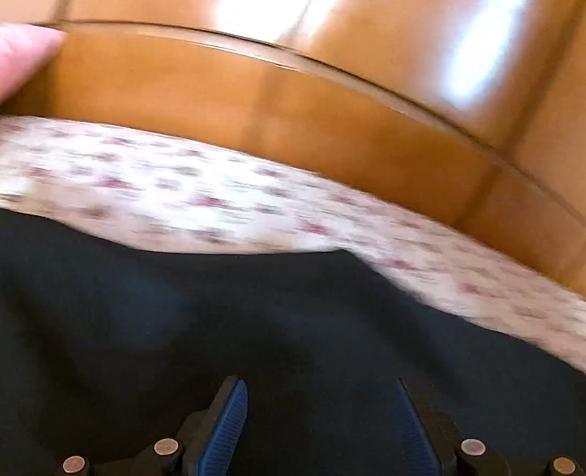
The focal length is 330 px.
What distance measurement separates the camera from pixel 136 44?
0.368 meters

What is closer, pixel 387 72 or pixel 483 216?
pixel 387 72

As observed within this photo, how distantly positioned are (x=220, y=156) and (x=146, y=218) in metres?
0.165

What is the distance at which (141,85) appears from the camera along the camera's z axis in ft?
1.312

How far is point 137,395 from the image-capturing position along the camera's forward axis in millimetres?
107

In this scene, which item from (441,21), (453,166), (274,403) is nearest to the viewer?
(274,403)

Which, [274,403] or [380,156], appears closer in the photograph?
[274,403]

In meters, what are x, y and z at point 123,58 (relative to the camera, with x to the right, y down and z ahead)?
(-0.248, -0.269, 0.377)

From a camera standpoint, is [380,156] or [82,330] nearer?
[82,330]

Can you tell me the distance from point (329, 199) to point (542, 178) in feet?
1.416

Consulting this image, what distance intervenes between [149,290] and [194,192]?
15.8 centimetres

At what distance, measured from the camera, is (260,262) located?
0.629 feet

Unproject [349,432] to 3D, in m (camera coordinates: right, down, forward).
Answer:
(0.022, 0.077, 0.112)

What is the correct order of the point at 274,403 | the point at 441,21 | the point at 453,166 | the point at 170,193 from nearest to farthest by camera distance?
the point at 274,403
the point at 170,193
the point at 441,21
the point at 453,166

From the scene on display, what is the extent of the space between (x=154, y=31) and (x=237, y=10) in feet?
0.387

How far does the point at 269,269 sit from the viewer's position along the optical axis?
0.186 metres

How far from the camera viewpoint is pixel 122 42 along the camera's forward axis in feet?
1.195

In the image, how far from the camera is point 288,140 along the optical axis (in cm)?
44.5

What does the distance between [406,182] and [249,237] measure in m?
0.319

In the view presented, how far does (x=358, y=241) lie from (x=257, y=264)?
5.55 inches

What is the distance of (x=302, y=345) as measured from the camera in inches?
5.59

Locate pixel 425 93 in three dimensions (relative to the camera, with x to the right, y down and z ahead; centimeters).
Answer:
(18.1, -21.3, 40.7)

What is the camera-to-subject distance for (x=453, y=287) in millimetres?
300
